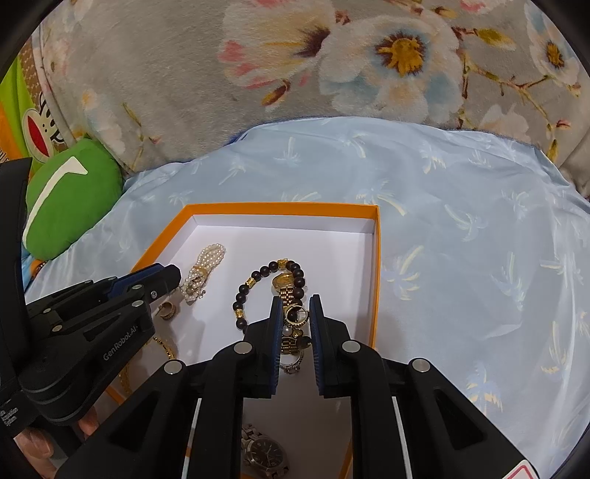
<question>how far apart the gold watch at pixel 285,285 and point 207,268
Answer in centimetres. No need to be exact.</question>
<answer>~8 centimetres</answer>
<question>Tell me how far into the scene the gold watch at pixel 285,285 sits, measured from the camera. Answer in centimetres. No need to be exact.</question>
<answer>~16 centimetres</answer>
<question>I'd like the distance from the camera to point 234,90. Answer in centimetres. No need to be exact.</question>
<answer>~29 centimetres</answer>
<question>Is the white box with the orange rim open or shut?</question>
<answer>It is open</answer>
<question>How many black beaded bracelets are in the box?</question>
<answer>Just one</answer>
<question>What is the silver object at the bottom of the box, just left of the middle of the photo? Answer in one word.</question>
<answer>Watch</answer>
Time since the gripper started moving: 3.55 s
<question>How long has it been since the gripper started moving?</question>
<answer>3.55 s</answer>
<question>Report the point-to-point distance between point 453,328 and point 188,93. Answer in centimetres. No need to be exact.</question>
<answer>~46 centimetres</answer>
